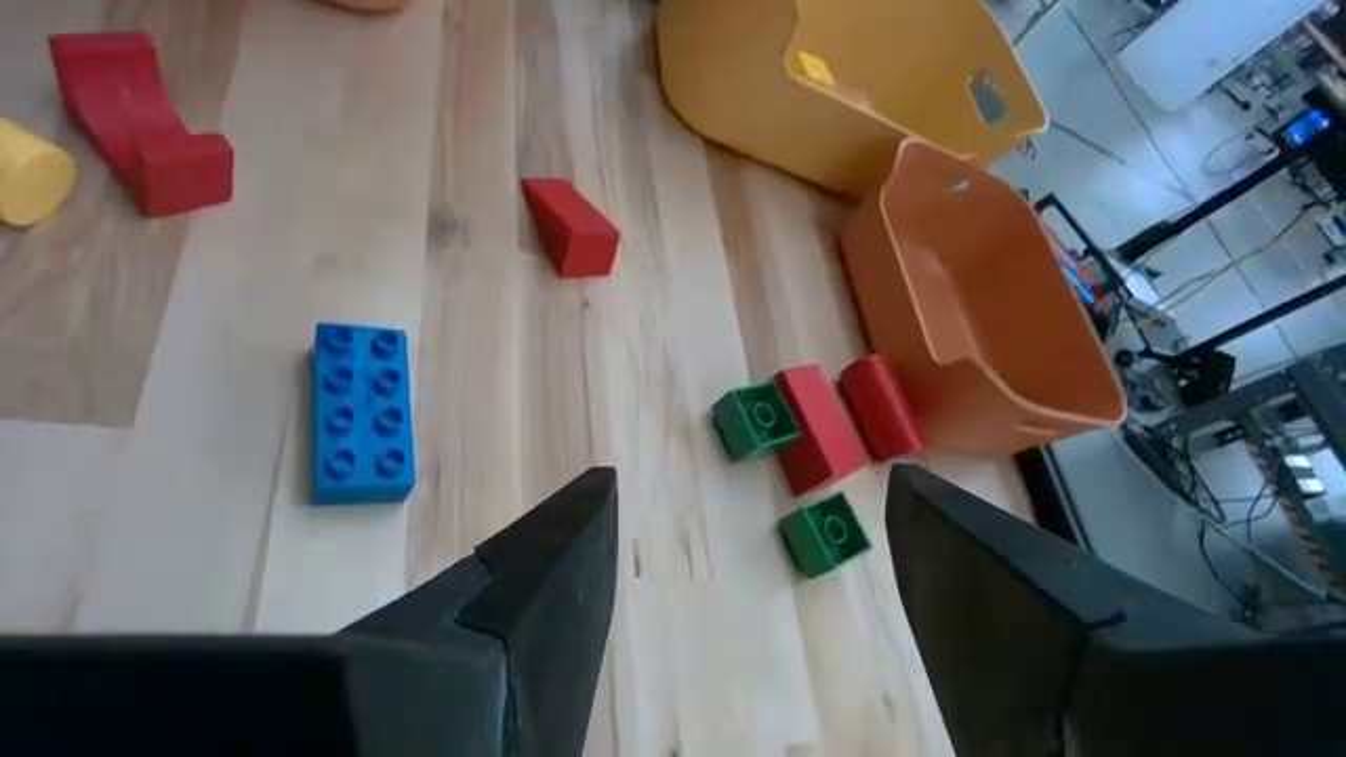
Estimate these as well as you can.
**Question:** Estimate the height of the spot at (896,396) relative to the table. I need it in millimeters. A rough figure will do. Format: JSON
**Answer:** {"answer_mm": 28}

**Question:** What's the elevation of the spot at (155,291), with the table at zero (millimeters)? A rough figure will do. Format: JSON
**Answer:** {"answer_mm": 0}

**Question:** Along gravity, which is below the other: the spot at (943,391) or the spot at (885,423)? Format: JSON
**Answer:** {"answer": "spot at (885,423)"}

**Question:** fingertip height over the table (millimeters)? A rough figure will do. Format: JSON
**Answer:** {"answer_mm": 174}

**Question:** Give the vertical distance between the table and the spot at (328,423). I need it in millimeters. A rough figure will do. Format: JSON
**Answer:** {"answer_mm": 22}

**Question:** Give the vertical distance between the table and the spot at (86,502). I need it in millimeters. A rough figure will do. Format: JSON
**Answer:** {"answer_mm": 0}

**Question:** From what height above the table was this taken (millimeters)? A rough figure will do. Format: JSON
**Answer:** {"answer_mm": 257}

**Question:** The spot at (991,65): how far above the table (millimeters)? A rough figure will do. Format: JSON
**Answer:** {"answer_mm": 107}

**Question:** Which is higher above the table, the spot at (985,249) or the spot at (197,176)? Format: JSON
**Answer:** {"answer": "spot at (985,249)"}

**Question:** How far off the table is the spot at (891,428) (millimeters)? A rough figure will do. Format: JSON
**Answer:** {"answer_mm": 20}

